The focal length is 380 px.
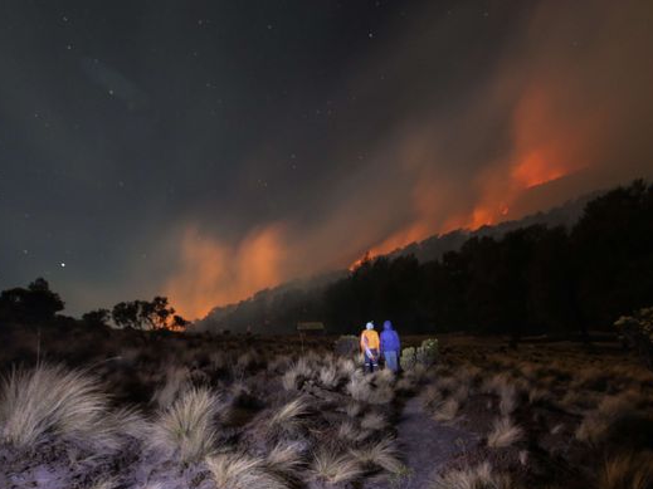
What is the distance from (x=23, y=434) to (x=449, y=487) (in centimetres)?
532

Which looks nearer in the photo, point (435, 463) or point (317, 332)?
point (435, 463)

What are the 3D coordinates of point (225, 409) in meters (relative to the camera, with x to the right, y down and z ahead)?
(-1.82, 3.14, 7.26)

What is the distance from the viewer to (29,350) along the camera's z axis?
10544 millimetres

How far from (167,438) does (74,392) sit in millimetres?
1513

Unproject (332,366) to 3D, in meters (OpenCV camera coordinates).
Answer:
(0.27, 3.86, 11.67)

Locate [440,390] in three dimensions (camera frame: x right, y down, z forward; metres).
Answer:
(3.15, 4.02, 9.78)

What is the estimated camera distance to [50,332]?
18.3 meters

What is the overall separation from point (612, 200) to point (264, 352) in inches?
1488

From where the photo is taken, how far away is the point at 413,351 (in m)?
16.5

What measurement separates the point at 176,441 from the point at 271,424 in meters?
1.53

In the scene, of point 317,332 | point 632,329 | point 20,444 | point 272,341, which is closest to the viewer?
point 20,444

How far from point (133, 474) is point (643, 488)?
6647mm

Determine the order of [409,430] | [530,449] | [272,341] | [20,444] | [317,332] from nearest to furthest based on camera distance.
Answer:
[20,444] < [530,449] < [409,430] < [272,341] < [317,332]

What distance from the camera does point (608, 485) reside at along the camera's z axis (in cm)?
454

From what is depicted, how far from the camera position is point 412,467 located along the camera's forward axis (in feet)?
18.4

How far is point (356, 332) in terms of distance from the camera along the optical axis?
71.4m

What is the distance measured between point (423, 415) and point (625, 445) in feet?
12.6

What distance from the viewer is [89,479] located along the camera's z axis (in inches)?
181

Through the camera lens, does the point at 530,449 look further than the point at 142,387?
No

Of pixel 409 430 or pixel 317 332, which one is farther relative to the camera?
pixel 317 332

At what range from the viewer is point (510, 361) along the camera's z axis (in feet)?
69.0

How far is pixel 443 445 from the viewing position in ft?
21.0
